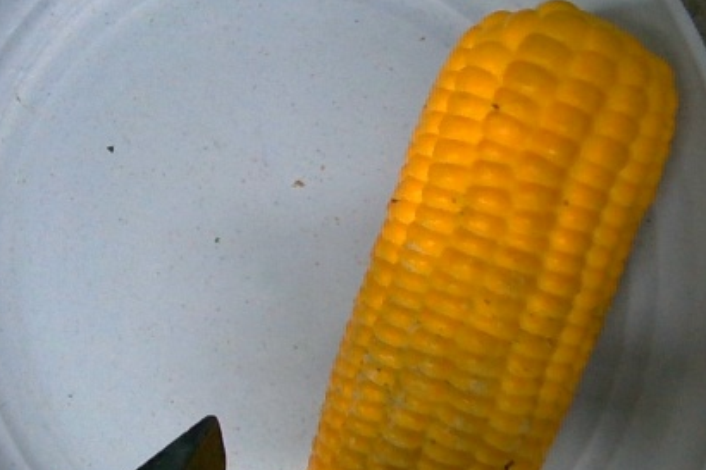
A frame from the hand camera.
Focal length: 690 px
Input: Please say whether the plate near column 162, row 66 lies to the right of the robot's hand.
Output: no
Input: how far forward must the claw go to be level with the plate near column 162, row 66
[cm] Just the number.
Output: 10.4
